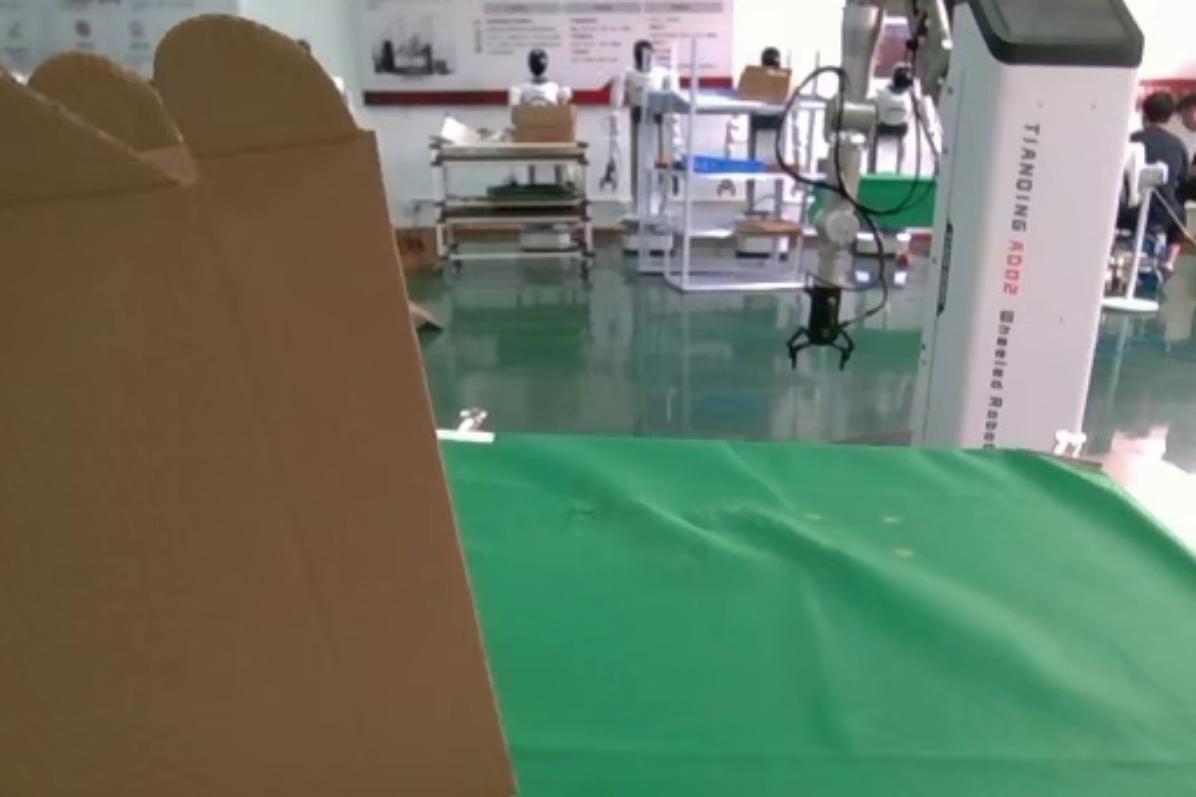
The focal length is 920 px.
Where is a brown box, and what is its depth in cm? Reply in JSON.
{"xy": [538, 122], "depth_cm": 517.1}
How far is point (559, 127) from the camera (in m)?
5.187
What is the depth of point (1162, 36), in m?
5.352
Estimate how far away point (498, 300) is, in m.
4.780
